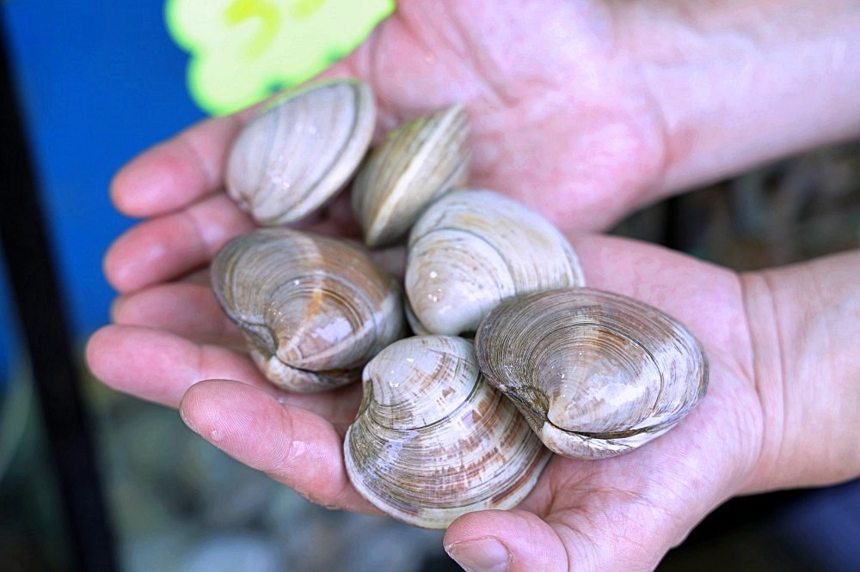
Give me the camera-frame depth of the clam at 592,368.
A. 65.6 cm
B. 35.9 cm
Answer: B. 35.9 cm
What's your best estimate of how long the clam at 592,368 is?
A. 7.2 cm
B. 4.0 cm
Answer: A. 7.2 cm
